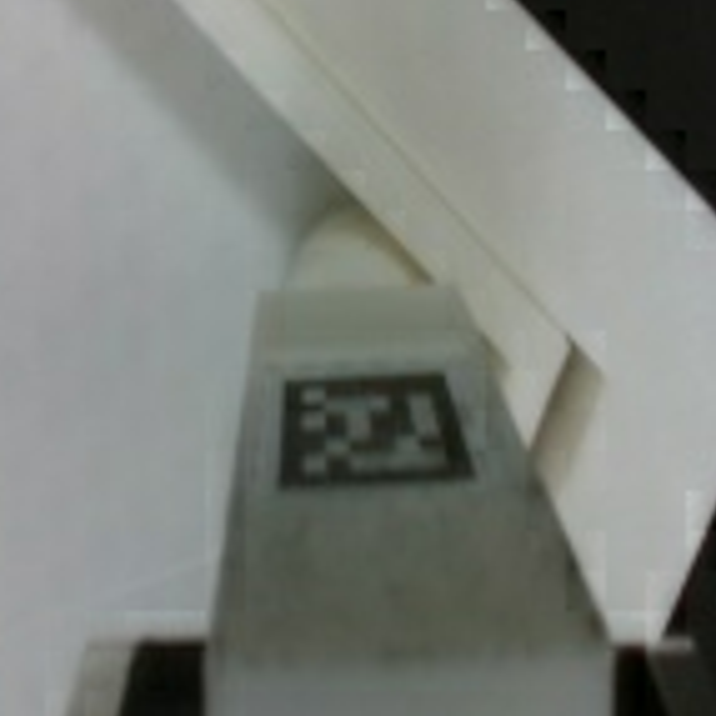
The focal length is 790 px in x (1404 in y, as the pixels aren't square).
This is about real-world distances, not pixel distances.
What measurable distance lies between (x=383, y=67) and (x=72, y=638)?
0.10 meters

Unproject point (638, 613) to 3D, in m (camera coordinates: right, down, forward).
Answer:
(0.044, 0.022, 0.128)

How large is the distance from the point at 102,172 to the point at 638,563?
0.346 feet

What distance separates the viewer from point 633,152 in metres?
0.12

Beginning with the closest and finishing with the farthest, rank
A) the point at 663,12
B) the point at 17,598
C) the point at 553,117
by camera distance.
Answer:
the point at 553,117, the point at 663,12, the point at 17,598

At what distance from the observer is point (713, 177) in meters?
0.14

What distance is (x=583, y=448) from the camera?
125 mm

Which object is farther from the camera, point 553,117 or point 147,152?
point 147,152

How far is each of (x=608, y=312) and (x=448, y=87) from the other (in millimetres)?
31

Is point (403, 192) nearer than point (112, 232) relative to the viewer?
Yes

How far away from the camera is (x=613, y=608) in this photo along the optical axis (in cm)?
12.8

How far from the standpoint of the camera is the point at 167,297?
0.16 meters

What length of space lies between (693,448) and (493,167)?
3.9 centimetres

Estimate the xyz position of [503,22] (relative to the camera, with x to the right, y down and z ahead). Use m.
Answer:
(0.022, -0.028, 0.117)

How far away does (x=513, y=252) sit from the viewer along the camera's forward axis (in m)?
0.12

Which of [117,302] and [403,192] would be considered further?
[117,302]

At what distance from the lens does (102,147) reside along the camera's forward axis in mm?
153

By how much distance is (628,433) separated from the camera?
0.12 metres

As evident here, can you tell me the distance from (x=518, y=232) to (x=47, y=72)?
93 mm

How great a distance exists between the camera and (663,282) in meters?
0.12

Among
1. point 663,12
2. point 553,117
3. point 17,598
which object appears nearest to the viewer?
point 553,117

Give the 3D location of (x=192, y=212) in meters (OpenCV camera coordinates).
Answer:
(-0.032, -0.016, 0.154)
